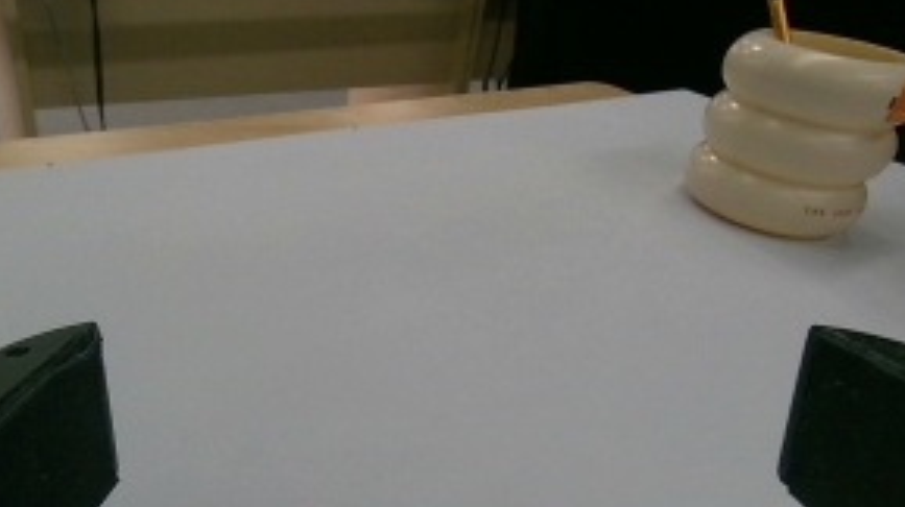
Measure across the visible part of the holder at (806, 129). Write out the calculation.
Actual size ≈ 12.9 cm
Edge pixels: (746, 227), (846, 39)
Size in pixels = √((846 − 746)² + (227 − 39)²) = 213 px
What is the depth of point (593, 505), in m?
0.210
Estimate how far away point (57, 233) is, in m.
0.310
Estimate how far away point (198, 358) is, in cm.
24.7
